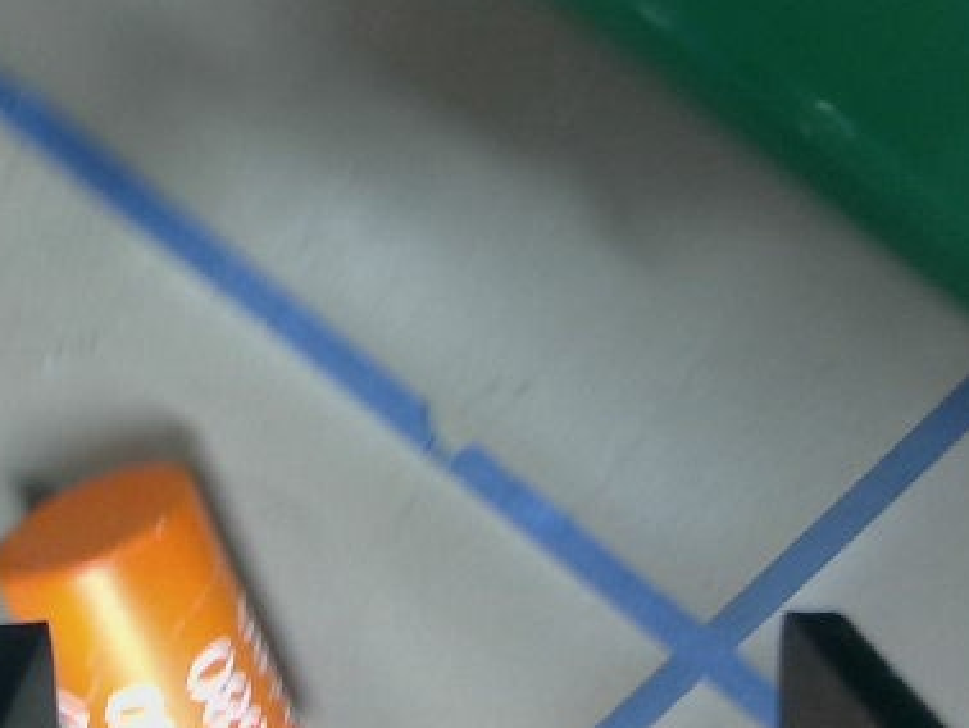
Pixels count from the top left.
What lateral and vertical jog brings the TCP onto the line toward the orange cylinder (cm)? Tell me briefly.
Roughly 4.4 cm left and 6.2 cm down.
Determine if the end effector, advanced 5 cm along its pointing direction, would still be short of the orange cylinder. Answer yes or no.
Yes.
